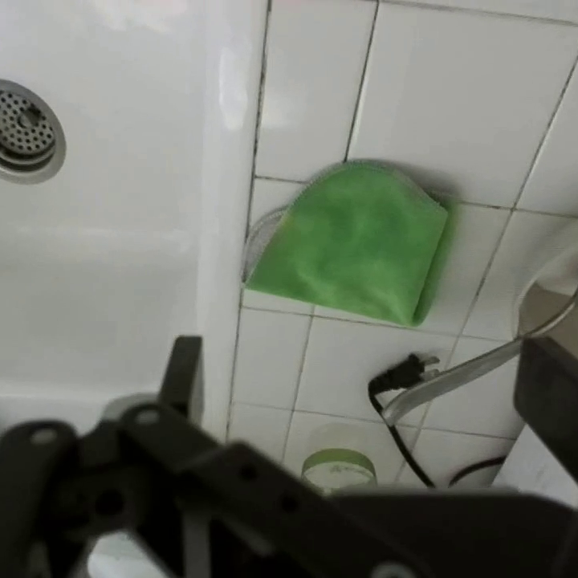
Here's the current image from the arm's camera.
For the green cloth at [355, 251], the width is 10.8 cm.
